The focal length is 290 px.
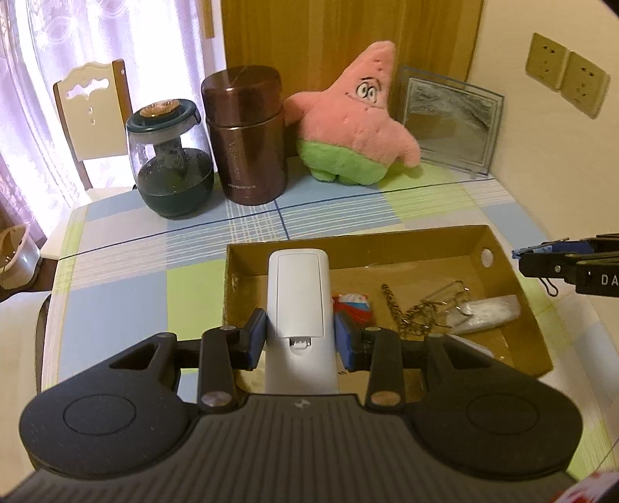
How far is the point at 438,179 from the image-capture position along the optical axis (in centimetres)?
48.7

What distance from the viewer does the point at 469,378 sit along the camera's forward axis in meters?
0.06

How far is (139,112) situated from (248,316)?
31.1 cm

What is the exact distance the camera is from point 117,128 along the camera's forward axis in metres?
0.81

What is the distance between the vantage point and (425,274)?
354 mm

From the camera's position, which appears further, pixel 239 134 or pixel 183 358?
pixel 239 134

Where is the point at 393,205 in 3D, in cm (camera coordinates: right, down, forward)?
(14.7, -6.4, 44.1)

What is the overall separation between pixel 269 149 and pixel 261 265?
163 mm

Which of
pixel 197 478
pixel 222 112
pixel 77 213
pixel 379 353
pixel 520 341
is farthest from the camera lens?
pixel 77 213

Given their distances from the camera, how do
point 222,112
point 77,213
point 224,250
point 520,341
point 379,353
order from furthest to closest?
point 77,213
point 224,250
point 222,112
point 520,341
point 379,353

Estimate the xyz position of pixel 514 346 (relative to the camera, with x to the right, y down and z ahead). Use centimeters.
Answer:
(26.0, 12.3, 26.5)

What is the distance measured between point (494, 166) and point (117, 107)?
1.11 meters

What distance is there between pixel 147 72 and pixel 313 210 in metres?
1.07

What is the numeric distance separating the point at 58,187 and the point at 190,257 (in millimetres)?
1327

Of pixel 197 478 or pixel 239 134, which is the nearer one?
pixel 197 478

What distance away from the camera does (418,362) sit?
0.09 metres

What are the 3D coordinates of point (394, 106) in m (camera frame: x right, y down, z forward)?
(0.174, -0.261, 0.477)

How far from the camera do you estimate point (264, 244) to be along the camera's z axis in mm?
312

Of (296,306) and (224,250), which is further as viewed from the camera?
(224,250)

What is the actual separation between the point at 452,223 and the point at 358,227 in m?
0.16

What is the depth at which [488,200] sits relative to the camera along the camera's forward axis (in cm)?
45.6

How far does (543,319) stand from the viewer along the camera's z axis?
29.9cm

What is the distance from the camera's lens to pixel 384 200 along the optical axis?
44.7 cm
